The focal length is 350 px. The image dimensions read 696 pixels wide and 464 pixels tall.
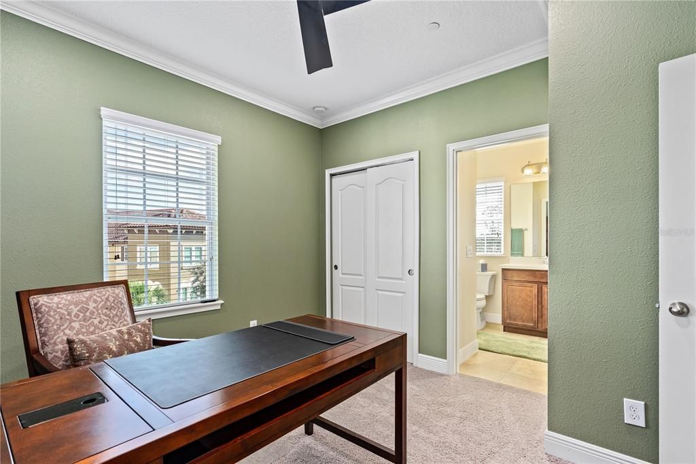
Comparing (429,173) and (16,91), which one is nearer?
(16,91)

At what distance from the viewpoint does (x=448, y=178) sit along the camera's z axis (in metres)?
3.24

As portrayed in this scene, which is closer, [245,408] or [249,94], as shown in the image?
[245,408]

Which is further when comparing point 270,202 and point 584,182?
point 270,202

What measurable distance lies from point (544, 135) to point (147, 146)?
3.18 metres

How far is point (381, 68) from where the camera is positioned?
306 centimetres

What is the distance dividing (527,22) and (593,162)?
123 centimetres

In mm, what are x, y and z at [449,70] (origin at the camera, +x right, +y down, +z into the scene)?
(917, -1456, 3123)

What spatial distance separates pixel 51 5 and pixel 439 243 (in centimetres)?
338

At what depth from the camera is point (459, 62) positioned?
298cm

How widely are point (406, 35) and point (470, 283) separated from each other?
248 centimetres

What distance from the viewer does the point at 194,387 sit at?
1118mm

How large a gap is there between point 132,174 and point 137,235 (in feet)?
1.57

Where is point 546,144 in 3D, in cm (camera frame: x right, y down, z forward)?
(272, -120, 476)

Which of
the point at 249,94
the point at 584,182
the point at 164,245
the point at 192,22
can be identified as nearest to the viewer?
the point at 584,182

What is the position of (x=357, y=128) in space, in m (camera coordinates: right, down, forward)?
(0.11, -1.19, 4.00)

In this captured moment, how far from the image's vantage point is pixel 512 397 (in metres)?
2.74

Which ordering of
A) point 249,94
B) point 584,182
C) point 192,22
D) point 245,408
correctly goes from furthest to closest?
1. point 249,94
2. point 192,22
3. point 584,182
4. point 245,408

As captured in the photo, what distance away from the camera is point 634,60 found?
5.80ft

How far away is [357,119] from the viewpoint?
157 inches

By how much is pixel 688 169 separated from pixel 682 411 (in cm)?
110

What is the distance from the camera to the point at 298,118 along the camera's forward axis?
159 inches

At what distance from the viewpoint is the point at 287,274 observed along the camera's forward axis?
3914 millimetres
